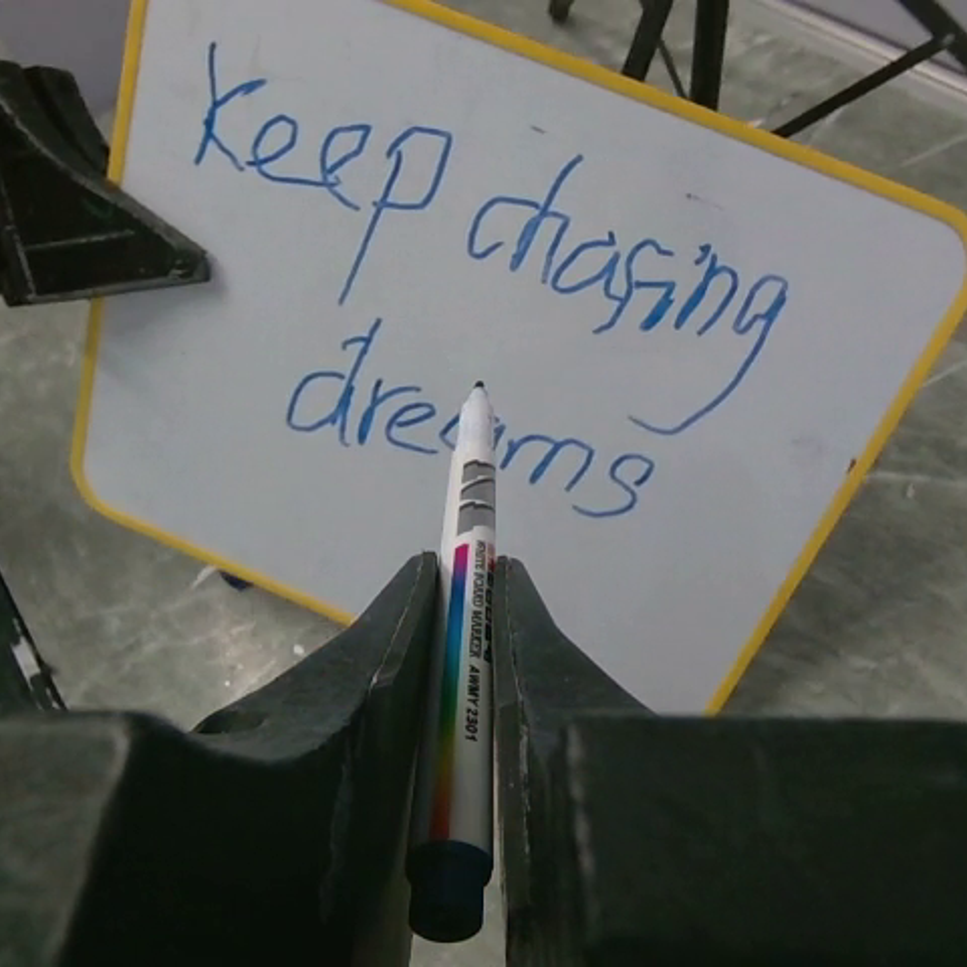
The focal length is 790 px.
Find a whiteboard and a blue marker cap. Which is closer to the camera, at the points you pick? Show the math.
Whiteboard: pixel (702, 313), depth ≈ 32.1 cm
Blue marker cap: pixel (450, 871), depth ≈ 9.3 cm
Depths: 9.3 < 32.1
Closer to the camera: blue marker cap
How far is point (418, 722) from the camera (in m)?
0.110
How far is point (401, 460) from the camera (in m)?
0.370
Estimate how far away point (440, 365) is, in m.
0.351
